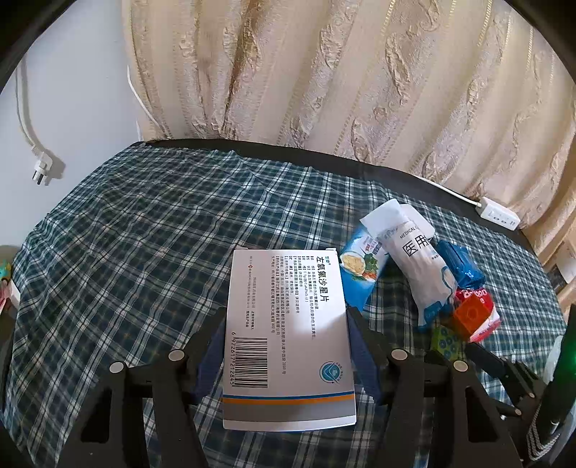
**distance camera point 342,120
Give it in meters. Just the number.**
0.367

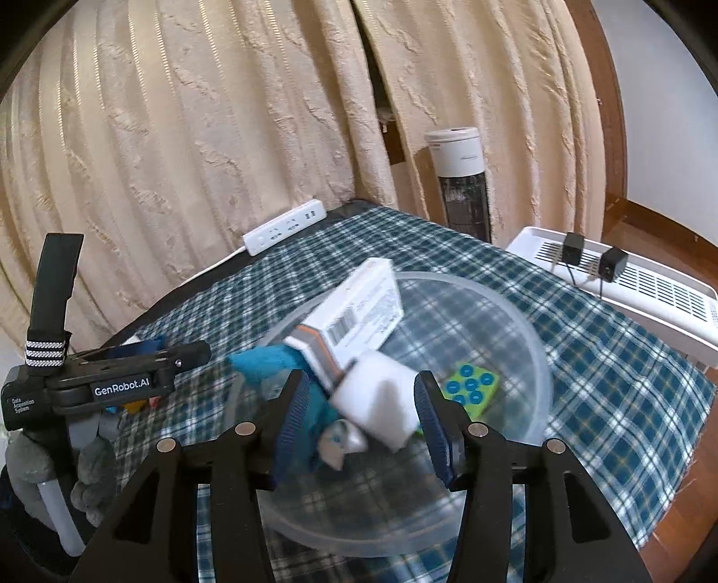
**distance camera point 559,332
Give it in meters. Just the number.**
0.177

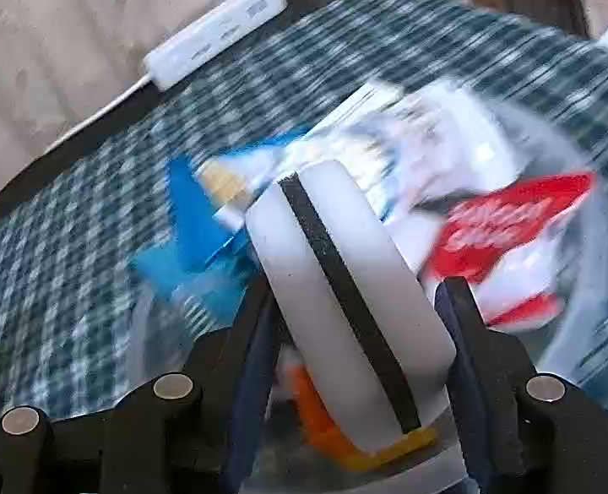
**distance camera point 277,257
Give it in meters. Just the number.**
0.115

